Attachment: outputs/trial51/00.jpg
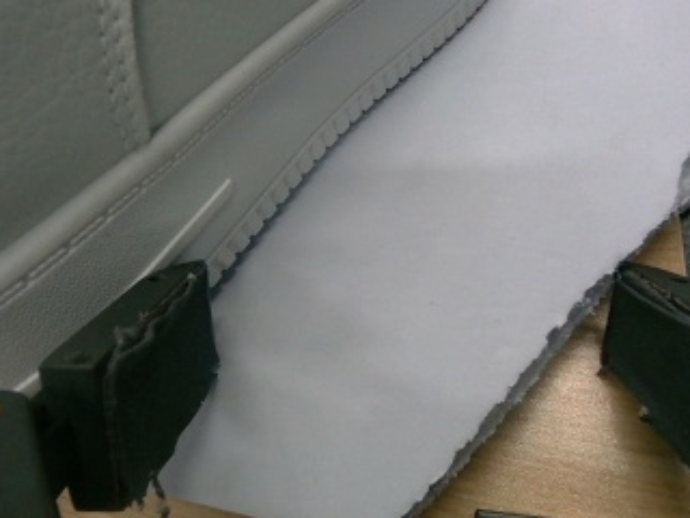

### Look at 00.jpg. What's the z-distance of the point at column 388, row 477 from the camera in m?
Around 0.082 metres.

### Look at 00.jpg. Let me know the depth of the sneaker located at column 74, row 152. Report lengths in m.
Depth: 0.074 metres.

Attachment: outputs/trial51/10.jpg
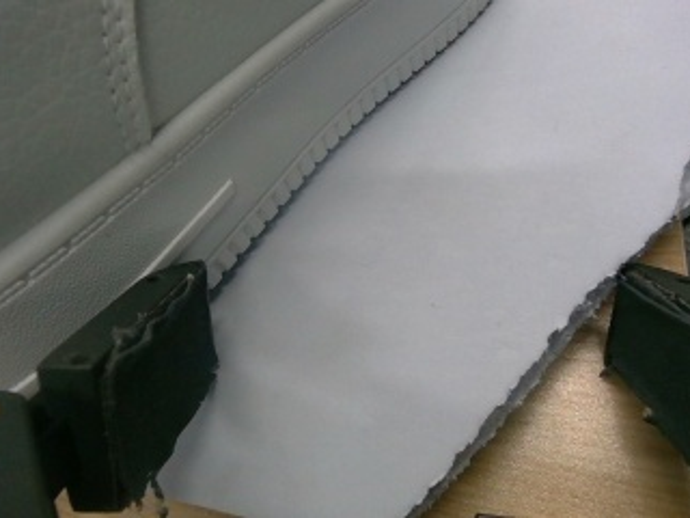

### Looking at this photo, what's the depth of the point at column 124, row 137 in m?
Roughly 0.079 metres from the viewpoint.

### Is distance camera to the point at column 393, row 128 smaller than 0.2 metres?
Yes

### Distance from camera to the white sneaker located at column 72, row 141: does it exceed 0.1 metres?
No

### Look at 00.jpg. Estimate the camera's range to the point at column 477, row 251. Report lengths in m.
Maybe 0.100 metres.

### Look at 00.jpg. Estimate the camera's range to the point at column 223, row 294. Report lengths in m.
About 0.104 metres.

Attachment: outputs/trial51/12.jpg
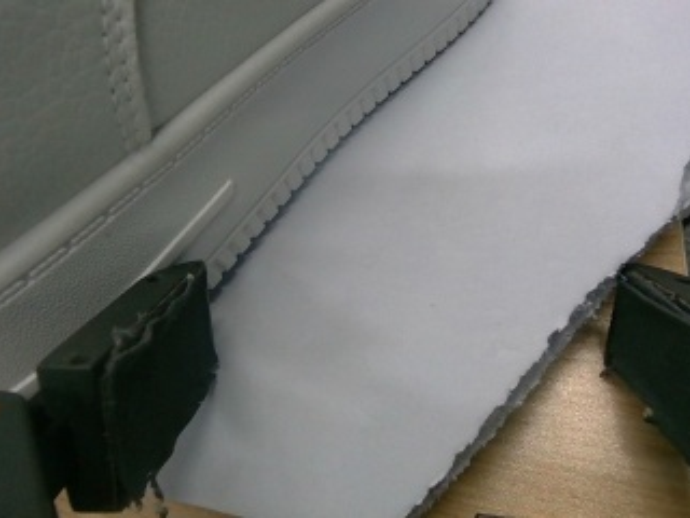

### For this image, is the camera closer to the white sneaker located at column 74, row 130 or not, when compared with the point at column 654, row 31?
Yes

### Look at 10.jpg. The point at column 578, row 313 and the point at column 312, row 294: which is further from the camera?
Farther: the point at column 312, row 294

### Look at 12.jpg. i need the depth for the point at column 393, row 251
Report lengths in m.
Depth: 0.106 metres.

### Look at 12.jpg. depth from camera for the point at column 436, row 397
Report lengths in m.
Estimated at 0.086 metres.

